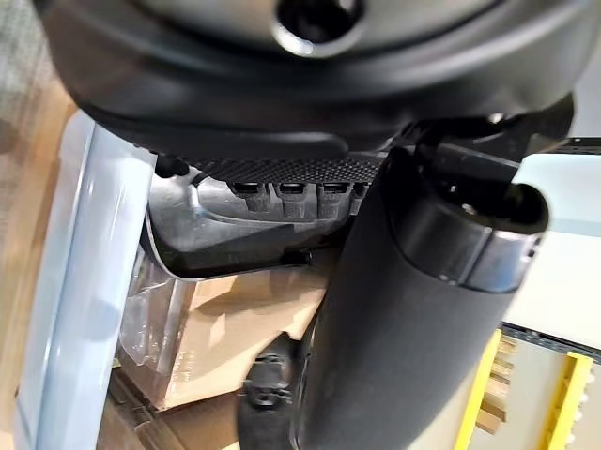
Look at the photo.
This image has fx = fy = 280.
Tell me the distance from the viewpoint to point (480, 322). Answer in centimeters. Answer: Depth: 6.5cm.
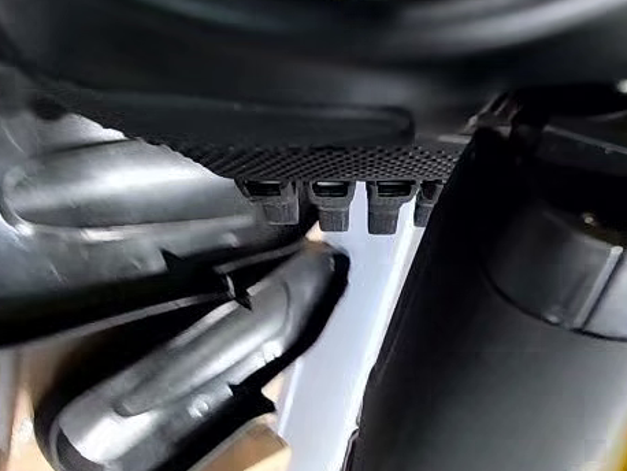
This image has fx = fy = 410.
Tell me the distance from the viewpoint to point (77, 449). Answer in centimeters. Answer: Depth: 30.5cm.
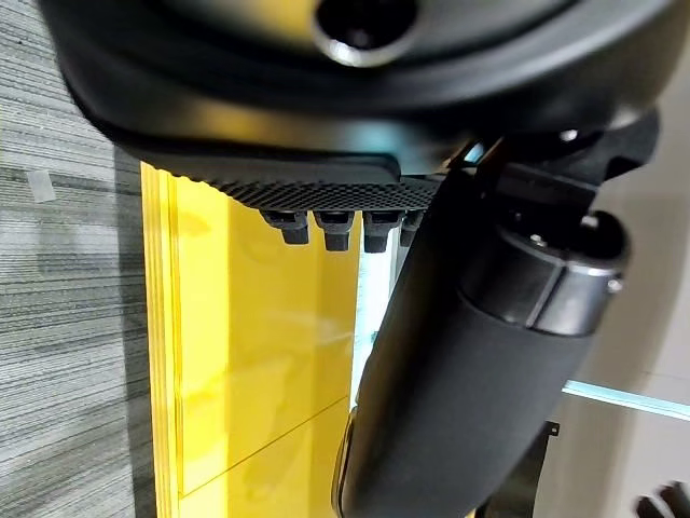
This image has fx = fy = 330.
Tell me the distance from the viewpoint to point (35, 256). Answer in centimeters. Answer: Depth: 46.9cm.
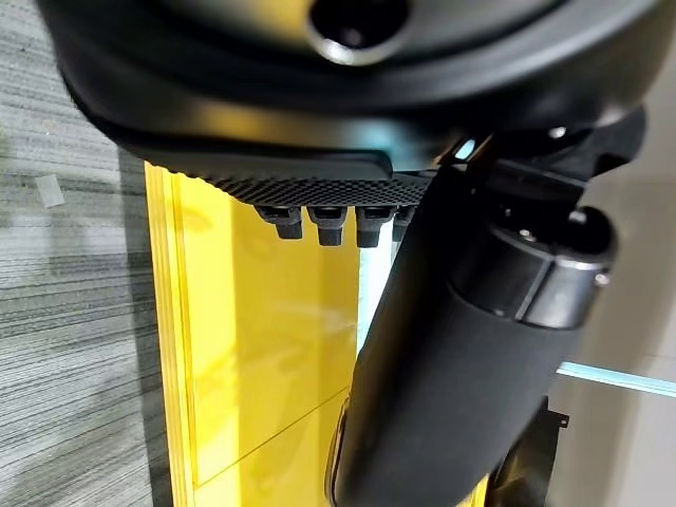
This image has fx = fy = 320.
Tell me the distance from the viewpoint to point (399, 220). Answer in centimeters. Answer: Depth: 14.4cm.
